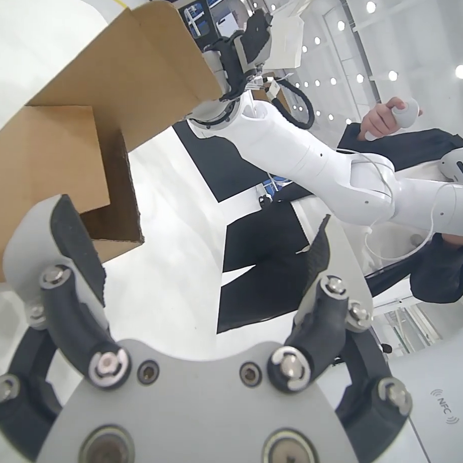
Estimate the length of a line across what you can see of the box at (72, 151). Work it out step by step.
Real size ≈ 9.5 cm
Endpoints: (27, 103), (139, 222)
Size in the image = sqrt((139 - 27)^2 + (222 - 103)^2) = 163 px
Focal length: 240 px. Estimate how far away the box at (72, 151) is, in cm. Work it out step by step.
Depth = focal length * real size / size in the image = 240 * 9.5 / 163 = 14.0 cm
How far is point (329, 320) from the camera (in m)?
0.070
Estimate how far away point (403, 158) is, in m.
0.597
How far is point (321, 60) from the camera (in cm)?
586.6
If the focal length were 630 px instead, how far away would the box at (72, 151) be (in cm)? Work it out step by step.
Depth = focal length * real size / size in the image = 630 * 9.5 / 163 = 36.7 cm
